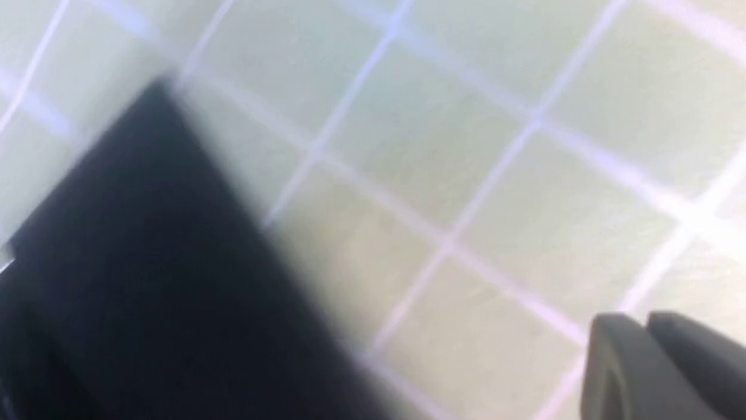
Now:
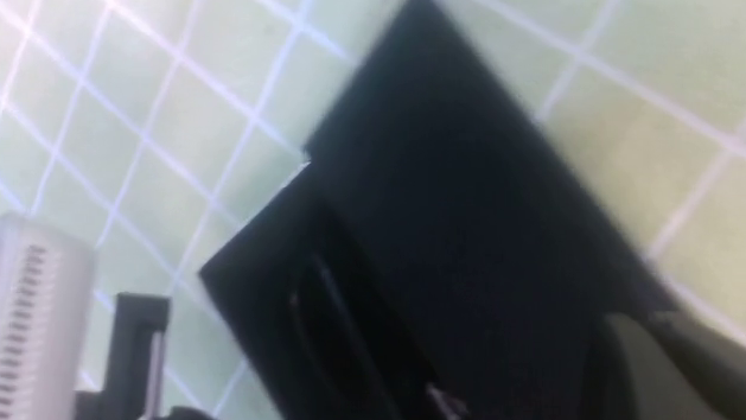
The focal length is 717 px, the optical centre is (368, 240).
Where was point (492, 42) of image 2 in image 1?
[231, 131]
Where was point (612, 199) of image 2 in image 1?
[342, 293]
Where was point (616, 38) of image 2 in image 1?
[345, 140]
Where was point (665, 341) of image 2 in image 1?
on the gripper
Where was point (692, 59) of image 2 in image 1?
[410, 166]
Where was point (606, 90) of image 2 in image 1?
[337, 188]
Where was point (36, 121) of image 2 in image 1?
out of view
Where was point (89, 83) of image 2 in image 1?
out of view
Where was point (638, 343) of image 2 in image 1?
on the gripper
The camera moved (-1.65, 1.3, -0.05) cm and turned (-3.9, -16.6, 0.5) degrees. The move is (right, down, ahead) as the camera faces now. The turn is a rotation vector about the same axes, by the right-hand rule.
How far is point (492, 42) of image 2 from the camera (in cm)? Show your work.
In image 1: (231, 131)
Lens distortion: small
Corrected for the turn = (231, 131) rotated by (3.9, 16.6, -0.5) degrees = (439, 82)
Parallax in x = 439 - 492 = -53 px
Pixels from centre = 439 - 368 = 71 px
Depth = (focal length · move right - pixels from centre · move ahead) / parallax = (717 · (-1.65) - 71 · (-0.05)) / (-53) = (-1183.05 - (-3.55)) / (-53) = -1179.5 / (-53) = 22.3 cm
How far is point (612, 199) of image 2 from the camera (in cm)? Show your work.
In image 1: (342, 293)
Lens distortion: small
Corrected for the turn = (342, 293) rotated by (3.9, 16.6, -0.5) degrees = (554, 244)
Parallax in x = 554 - 612 = -58 px
Pixels from centre = 554 - 368 = 186 px
Depth = (focal length · move right - pixels from centre · move ahead) / parallax = (717 · (-1.65) - 186 · (-0.05)) / (-58) = (-1183.05 - (-9.3)) / (-58) = -1173.75 / (-58) = 20.2 cm
